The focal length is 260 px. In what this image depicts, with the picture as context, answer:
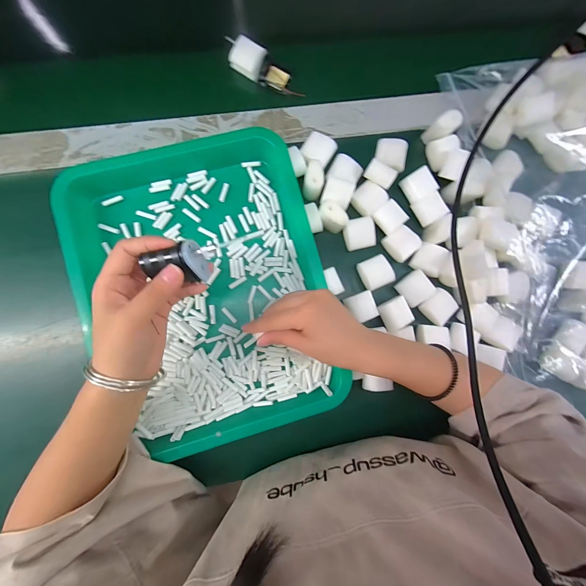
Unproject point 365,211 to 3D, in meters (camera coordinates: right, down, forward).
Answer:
(0.090, -0.101, 0.322)

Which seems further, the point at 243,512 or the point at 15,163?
the point at 15,163

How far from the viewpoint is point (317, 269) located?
0.299 m

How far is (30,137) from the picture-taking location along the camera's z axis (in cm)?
30.9

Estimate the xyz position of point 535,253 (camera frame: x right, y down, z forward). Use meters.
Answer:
(0.291, -0.048, 0.312)

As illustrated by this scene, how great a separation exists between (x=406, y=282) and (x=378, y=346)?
0.365ft

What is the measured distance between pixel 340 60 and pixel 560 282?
25.80 inches

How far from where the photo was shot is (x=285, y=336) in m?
0.250

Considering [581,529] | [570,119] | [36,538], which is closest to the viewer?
[581,529]

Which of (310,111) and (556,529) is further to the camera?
(310,111)

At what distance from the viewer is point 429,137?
331 mm

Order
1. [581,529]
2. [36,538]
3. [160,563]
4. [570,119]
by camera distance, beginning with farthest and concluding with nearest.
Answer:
[570,119] → [160,563] → [36,538] → [581,529]

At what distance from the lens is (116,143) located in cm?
32.1

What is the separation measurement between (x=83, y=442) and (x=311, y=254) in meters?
0.265

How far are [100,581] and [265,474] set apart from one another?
14.3cm

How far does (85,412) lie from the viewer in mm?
195

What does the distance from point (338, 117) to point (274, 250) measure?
7.82 inches

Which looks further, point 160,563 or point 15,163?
point 15,163

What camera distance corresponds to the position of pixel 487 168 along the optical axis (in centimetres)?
32.6

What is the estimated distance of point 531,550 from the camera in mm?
144

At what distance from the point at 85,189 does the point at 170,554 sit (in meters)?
0.371

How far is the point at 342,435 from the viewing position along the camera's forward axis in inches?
12.69

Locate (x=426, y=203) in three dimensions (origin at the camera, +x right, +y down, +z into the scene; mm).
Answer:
(165, -110, 321)
